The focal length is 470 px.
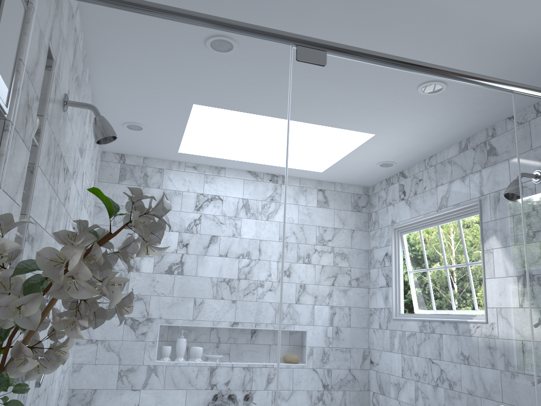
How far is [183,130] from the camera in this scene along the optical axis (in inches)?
241

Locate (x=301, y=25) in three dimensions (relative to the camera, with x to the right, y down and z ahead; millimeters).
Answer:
(128, -722, 1903)

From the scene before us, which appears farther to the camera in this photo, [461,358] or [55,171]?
[55,171]

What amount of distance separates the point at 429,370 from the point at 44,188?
4.15m

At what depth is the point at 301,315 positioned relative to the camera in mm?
5450

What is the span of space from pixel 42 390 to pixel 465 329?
389 cm

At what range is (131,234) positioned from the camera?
591 cm

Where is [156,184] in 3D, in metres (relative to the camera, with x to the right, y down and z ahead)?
(-1.53, -0.25, 6.30)

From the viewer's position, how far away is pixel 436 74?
1570mm

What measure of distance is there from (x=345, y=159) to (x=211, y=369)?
3095 mm

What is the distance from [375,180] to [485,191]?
1518mm

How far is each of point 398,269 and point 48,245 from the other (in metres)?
3.83

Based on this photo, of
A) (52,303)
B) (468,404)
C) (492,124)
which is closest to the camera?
(52,303)

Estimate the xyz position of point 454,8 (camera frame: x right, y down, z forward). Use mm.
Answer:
(689, -729, 1754)

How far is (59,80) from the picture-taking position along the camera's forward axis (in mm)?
5071

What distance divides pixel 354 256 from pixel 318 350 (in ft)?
4.39

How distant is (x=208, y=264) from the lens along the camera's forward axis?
5.77 meters

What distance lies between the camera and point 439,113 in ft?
18.7

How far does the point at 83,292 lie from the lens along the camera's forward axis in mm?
677

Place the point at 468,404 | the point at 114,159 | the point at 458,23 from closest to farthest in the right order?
the point at 458,23 → the point at 468,404 → the point at 114,159

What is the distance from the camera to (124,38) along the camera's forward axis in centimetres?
562

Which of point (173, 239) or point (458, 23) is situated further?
point (173, 239)
